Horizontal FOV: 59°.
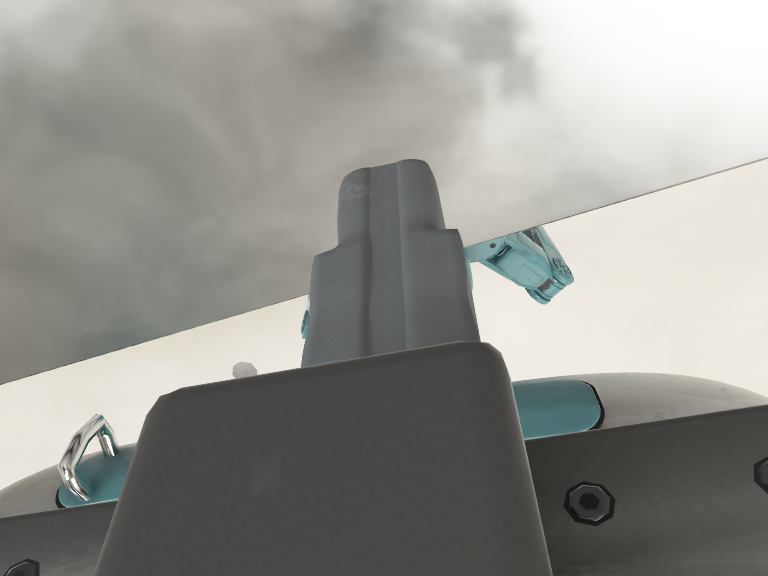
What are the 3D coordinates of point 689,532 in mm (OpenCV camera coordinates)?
(28, 22, 62)

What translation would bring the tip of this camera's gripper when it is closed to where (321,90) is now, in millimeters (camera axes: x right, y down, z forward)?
(-22, -44, 53)

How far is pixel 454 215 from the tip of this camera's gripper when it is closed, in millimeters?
86

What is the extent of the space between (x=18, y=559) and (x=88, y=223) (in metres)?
0.18

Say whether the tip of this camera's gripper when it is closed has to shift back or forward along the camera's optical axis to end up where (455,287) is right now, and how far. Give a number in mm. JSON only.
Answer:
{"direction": "back", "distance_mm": 46}

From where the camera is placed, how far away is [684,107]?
0.22 meters

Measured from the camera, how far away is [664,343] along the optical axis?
1.46 meters

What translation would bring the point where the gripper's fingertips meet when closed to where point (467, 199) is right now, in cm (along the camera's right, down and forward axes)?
(2.6, -1.4, 7.9)

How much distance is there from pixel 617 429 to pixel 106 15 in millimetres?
186

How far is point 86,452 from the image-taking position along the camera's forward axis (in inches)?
65.53

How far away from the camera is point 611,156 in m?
0.23

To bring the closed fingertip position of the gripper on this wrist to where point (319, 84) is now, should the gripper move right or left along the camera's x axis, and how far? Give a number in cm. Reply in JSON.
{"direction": "left", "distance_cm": 2.3}

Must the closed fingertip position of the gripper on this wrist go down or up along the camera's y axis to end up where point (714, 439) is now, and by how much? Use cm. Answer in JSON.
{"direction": "down", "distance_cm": 3.2}

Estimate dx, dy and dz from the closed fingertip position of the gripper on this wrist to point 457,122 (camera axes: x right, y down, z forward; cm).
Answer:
(2.1, -3.6, 6.1)

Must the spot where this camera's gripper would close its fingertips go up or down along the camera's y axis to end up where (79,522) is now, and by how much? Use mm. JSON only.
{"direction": "down", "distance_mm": 43}

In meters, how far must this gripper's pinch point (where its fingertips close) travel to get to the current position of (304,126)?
0.07

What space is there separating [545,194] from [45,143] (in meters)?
0.17

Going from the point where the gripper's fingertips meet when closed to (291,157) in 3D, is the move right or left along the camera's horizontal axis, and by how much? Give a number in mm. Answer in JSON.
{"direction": "left", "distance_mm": 33}

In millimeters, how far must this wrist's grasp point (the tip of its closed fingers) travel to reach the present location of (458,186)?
81

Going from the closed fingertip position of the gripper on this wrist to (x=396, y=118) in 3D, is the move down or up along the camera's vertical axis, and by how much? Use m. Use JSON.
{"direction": "up", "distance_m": 0.037}
